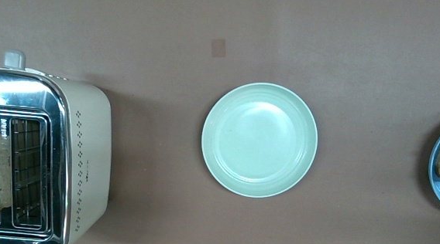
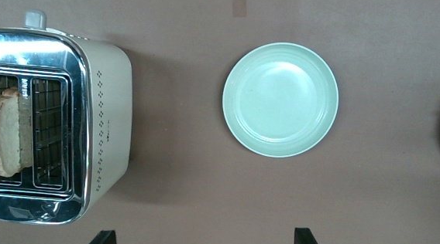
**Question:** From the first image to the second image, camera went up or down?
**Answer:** Down

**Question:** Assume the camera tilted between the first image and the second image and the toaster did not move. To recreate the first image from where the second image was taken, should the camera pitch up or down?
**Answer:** Up

